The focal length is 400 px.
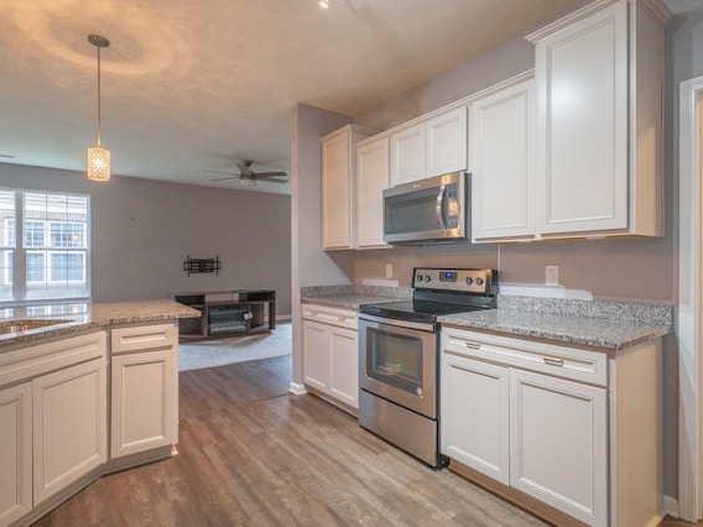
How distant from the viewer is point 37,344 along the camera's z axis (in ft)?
6.19

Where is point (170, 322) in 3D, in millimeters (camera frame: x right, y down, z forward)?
(-1127, 366, 2489)

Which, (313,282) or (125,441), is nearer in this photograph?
(125,441)

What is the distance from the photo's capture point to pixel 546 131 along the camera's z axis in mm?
2060

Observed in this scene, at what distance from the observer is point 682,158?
73.6 inches

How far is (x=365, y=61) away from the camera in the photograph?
9.65 feet

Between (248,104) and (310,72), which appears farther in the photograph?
(248,104)

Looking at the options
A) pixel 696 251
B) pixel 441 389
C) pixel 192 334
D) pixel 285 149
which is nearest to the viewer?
pixel 696 251

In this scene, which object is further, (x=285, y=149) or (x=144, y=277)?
(x=144, y=277)

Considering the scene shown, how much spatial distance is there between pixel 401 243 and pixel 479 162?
86 centimetres

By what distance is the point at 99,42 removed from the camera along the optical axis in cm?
266

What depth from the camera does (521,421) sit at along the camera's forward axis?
6.23 ft

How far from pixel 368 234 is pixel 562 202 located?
1657mm

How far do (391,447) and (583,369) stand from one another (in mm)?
1443

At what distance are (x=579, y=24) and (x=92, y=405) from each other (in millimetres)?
3199

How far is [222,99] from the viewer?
3.66 meters

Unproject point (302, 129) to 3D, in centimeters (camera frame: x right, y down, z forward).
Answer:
(-46, -127, 378)

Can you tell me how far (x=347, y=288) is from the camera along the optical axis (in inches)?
156

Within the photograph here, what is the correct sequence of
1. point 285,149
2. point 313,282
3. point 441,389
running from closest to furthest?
point 441,389 → point 313,282 → point 285,149

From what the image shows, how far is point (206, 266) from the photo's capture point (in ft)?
24.8

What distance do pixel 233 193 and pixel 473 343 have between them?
6721 millimetres

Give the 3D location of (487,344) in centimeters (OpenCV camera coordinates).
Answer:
(71, 42, 206)

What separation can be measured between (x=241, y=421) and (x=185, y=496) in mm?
1006
